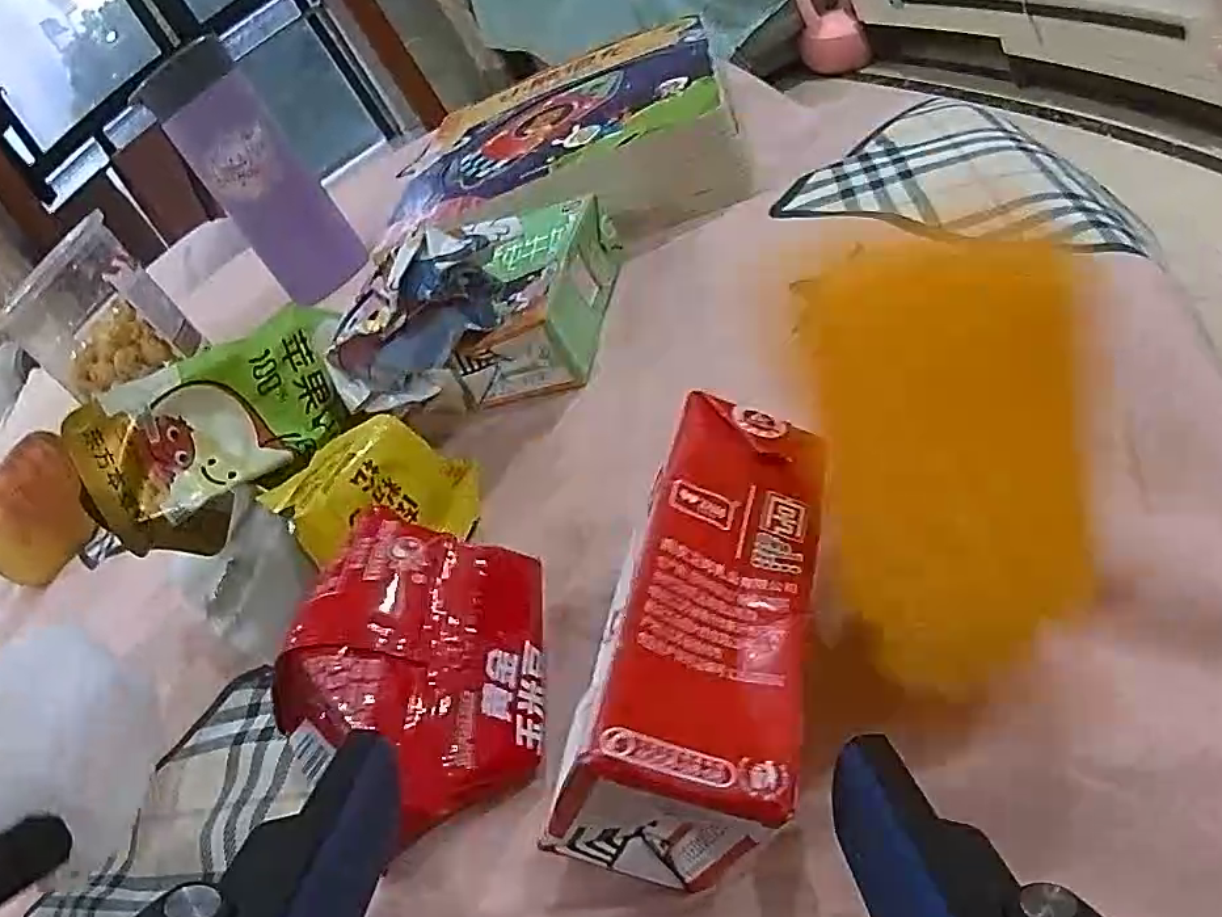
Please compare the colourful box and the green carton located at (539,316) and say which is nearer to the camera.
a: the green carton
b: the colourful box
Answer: a
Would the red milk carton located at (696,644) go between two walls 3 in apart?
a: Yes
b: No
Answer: a
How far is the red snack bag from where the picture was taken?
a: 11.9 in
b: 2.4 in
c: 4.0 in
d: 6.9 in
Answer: d
